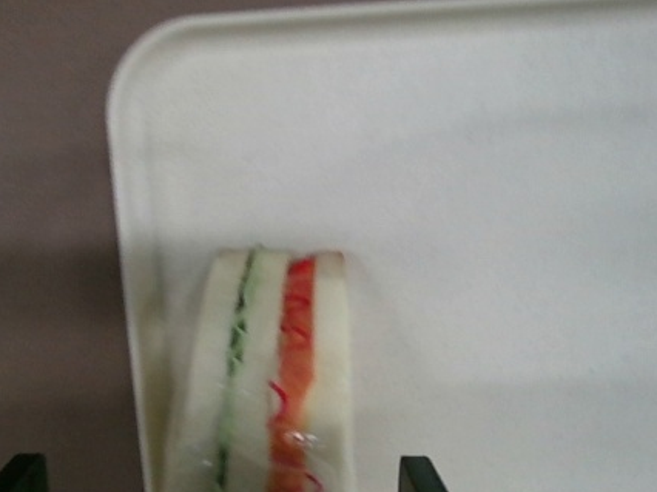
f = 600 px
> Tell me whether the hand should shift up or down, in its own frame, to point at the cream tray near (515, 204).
Shift up.
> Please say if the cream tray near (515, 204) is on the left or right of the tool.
Right, that's it.
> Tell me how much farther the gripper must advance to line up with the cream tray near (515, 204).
About 6.9 cm along the axis.
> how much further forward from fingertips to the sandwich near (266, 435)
Still 1.4 cm.
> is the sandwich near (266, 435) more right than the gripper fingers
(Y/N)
Y
